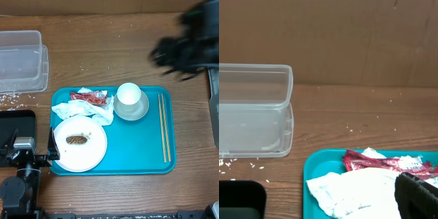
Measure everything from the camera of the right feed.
(1) How far to go forward till I'm level with the napkin @ column 356, row 188 in centimeters? Digits only.
Solution: 11.5
(2) How far to the side of the end effector does the napkin @ column 356, row 188 lie in centimeters?
Solution: right 7.1
